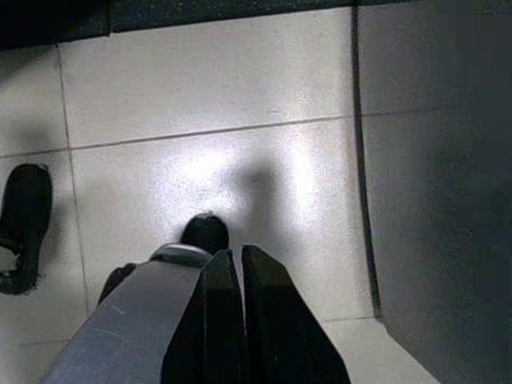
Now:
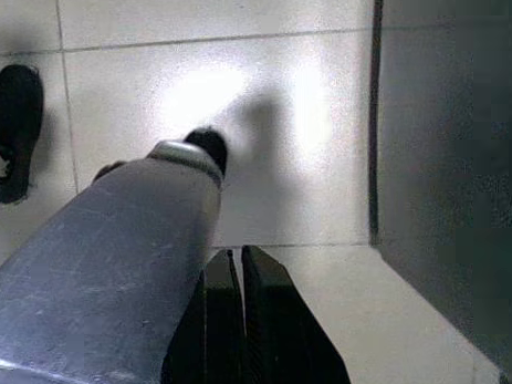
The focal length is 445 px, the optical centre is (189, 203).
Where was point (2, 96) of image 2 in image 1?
[14, 194]
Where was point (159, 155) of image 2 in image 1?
[164, 257]
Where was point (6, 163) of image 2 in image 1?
[16, 256]
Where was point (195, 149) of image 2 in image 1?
[196, 250]
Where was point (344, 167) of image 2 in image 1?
[341, 244]
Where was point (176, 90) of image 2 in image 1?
[176, 179]
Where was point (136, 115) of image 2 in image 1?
[140, 204]
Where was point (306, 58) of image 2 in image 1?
[296, 144]
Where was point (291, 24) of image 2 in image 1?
[279, 116]
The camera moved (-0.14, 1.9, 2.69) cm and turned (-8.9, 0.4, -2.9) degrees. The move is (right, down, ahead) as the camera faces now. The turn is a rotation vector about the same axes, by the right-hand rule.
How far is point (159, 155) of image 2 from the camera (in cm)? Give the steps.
Same point in image 1: (164, 257)
Lens distortion: small
Corrected for the turn = (164, 257) rotated by (8.9, -0.4, 2.9) degrees = (160, 186)
Parallax in y = 186 - 155 = 31 px
Pixels from centre = 186 - 203 = -17 px
Depth = (focal length * move down - pixels from centre * move ahead) / parallax = (445 * 1.9 - (-17) * 2.69) / 31 = (845.5 - (-45.73)) / 31 = 891.23 / 31 = 28.7 cm
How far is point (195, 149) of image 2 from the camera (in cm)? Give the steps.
Same point in image 1: (196, 250)
Lens distortion: small
Corrected for the turn = (196, 250) rotated by (8.9, -0.4, 2.9) degrees = (192, 181)
Parallax in y = 181 - 149 = 32 px
Pixels from centre = 181 - 203 = -22 px
Depth = (focal length * move down - pixels from centre * move ahead) / parallax = (445 * 1.9 - (-22) * 2.69) / 32 = (845.5 - (-59.18)) / 32 = 904.68 / 32 = 28.3 cm
